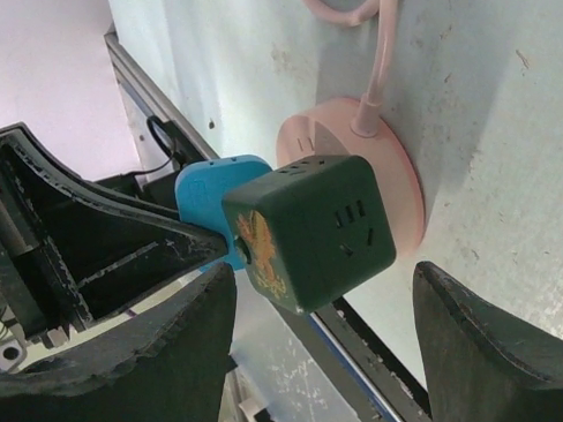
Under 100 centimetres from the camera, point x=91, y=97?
yes
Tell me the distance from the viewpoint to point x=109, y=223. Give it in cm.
25.8
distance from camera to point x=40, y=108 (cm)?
73.7
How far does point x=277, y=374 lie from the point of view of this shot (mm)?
668
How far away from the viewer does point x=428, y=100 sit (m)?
0.217
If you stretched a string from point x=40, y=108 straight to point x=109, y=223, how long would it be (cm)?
56.3
